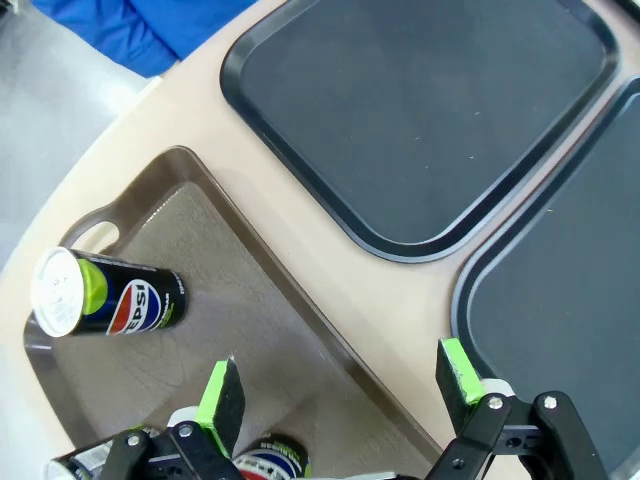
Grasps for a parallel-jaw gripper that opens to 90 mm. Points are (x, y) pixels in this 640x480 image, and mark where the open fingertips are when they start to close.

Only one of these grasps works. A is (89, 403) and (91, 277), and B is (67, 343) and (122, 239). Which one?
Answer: B

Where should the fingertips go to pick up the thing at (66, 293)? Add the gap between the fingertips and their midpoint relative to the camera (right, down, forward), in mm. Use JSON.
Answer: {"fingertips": [[90, 235], [92, 350]], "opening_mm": 72, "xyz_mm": [-143, 30, 193]}

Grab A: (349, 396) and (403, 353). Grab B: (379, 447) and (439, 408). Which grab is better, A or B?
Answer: A

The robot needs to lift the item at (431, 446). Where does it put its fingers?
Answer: [[324, 342], [352, 319]]

